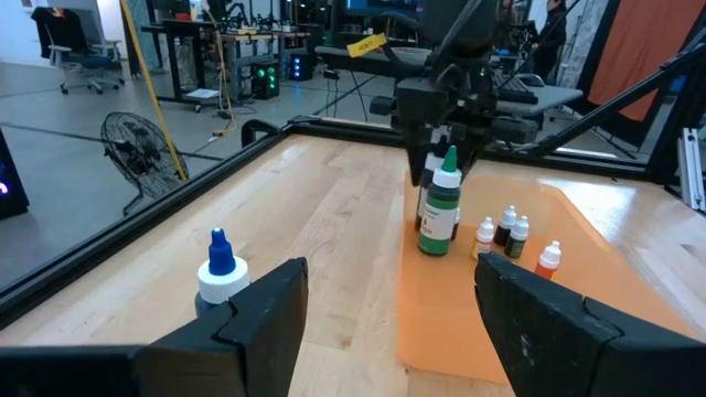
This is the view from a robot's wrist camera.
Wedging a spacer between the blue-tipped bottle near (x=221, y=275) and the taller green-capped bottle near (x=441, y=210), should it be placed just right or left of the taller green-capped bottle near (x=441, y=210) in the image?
left
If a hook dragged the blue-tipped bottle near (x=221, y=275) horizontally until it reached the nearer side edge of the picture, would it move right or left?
left
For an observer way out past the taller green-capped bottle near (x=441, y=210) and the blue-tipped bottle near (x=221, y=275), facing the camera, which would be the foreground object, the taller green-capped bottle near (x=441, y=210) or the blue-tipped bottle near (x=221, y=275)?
the taller green-capped bottle
